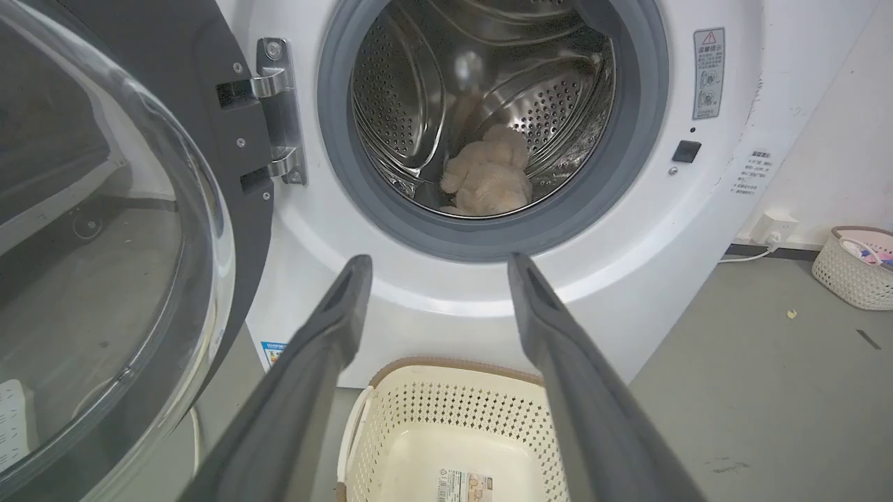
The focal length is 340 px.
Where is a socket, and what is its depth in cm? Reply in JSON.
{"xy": [776, 222], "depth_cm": 95.0}
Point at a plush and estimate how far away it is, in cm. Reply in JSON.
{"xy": [485, 178], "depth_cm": 58.8}
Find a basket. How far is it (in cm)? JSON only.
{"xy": [448, 441], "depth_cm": 54.4}
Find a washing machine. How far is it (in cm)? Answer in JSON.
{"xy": [296, 109], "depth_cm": 33.1}
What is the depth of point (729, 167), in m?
0.331
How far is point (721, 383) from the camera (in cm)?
67.4
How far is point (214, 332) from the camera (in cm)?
22.9
